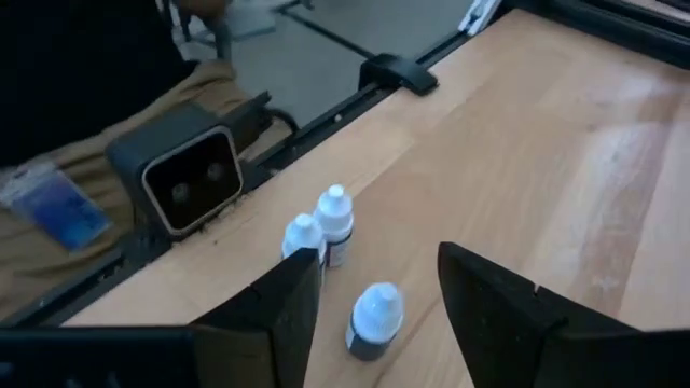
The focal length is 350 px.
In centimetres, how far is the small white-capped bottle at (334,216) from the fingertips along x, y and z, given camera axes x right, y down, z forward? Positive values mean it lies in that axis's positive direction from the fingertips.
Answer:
(-1.5, -1.0, 3.2)
